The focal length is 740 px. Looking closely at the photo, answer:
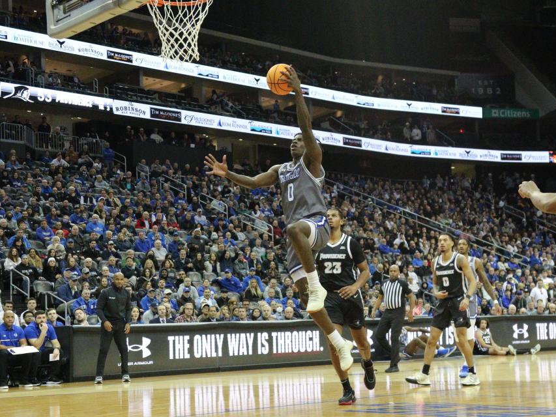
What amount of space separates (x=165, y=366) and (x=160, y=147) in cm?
1851

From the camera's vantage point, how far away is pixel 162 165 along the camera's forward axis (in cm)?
3163

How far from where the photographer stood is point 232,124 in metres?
36.4

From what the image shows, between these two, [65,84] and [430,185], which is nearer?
[65,84]

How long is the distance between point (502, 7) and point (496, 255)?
2405cm

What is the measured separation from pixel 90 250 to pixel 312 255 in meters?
12.8

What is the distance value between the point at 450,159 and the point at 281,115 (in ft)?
39.7

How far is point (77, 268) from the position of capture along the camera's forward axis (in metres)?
18.3

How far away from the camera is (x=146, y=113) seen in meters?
33.0

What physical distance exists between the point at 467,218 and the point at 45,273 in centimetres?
2688

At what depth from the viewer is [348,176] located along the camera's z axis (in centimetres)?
4138

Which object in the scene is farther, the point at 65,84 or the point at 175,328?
the point at 65,84

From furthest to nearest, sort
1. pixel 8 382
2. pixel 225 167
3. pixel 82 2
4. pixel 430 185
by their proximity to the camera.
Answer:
pixel 430 185 → pixel 8 382 → pixel 82 2 → pixel 225 167

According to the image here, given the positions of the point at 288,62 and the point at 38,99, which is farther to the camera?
the point at 288,62

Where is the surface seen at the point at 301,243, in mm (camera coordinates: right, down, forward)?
(249, 370, 7866)

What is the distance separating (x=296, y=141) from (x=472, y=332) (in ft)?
19.5

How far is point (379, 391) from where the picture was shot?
10.8 m

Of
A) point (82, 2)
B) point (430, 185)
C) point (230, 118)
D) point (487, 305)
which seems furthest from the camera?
point (430, 185)

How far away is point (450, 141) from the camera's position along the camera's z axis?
153 feet

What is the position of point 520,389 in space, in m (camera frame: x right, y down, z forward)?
(3.38, 2.53, 10.35)

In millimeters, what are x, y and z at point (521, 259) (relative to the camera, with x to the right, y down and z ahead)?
(11455, 2404, 34889)

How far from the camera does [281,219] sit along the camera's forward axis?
2922cm

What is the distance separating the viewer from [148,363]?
1616 centimetres
